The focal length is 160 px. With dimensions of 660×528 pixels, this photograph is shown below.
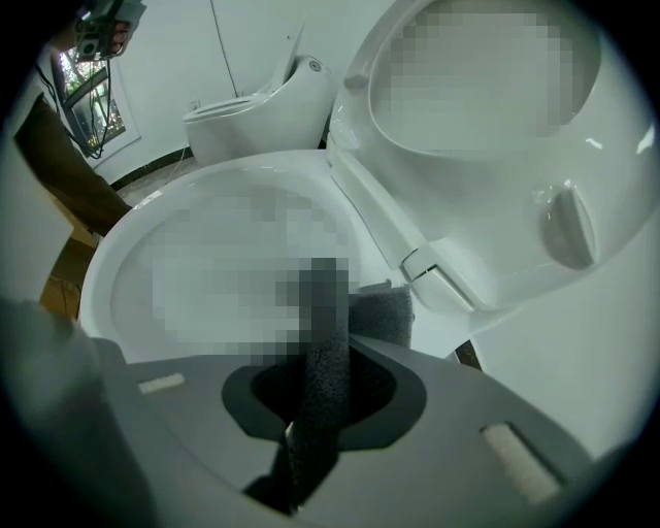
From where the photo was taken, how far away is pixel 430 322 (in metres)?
0.135

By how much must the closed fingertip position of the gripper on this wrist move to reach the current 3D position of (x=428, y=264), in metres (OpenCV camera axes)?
(0.091, -0.049, 0.014)

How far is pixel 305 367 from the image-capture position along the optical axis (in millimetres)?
79

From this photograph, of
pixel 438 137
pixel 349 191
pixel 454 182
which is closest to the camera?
pixel 454 182

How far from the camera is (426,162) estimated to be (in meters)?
0.109

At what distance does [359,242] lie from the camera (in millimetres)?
172

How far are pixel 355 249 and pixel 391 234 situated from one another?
0.143 feet

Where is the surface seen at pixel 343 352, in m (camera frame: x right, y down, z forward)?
(0.008, 0.054, 0.082)

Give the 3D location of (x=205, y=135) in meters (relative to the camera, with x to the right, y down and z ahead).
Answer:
(-0.474, -0.472, 0.400)

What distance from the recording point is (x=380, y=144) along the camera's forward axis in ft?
0.491

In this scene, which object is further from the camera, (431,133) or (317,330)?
(431,133)

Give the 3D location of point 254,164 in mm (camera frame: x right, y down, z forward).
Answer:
(-127, -159, 221)

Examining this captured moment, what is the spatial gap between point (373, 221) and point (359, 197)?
37 millimetres

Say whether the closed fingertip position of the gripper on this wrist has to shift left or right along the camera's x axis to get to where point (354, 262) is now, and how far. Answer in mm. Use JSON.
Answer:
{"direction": "right", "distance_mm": 33}

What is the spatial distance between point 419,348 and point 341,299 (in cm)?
10.1

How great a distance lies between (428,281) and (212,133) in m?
0.770

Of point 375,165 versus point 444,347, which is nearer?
point 444,347

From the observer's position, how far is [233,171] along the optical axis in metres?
0.212

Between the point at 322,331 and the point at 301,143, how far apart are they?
0.748m

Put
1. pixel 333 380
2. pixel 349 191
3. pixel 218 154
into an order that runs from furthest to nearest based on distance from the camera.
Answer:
pixel 218 154 → pixel 349 191 → pixel 333 380

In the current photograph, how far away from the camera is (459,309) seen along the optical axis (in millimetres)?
107

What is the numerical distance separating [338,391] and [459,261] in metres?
0.128

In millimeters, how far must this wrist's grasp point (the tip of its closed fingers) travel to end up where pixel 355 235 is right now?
113

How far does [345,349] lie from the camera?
83 millimetres

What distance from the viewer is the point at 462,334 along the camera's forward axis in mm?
129

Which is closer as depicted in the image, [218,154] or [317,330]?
[317,330]

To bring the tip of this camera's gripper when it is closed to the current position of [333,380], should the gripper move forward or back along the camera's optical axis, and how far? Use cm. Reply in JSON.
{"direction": "back", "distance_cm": 3.2}
